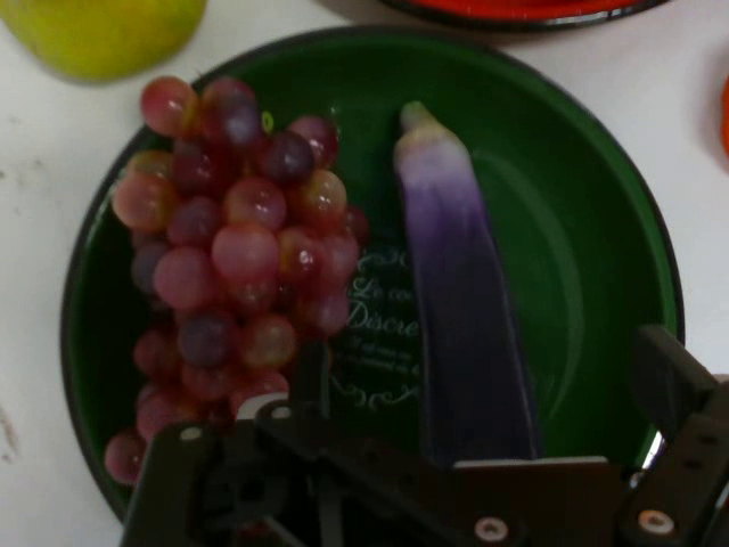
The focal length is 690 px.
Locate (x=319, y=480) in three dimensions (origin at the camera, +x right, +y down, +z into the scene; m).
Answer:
(-0.008, 0.036, 0.119)

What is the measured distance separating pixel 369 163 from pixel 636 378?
143 mm

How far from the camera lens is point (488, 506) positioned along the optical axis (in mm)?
97

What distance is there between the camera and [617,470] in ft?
0.373

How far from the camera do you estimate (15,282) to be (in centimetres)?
29.5

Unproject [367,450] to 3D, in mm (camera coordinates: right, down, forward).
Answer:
(0, 30, 116)

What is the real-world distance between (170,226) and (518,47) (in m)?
0.162

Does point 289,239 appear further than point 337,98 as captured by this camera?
No

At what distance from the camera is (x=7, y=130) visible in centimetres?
29.9

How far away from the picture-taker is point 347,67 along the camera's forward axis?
0.273 meters

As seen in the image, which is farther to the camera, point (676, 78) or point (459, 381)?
point (676, 78)

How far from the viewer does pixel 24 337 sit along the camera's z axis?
0.964 feet

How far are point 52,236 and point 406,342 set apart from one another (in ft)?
0.513

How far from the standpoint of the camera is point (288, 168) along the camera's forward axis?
0.791 feet

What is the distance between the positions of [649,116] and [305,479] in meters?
0.232

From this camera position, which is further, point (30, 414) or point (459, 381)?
point (30, 414)

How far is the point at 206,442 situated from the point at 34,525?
209mm

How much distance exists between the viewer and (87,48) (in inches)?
10.54

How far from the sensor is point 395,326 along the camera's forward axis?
0.284 meters

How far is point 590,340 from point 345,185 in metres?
0.116

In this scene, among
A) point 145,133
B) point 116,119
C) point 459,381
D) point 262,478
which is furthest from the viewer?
point 116,119

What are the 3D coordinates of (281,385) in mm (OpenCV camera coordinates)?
(-28, 38, 231)

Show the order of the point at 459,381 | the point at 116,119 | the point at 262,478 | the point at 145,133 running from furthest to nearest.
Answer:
the point at 116,119 → the point at 145,133 → the point at 459,381 → the point at 262,478
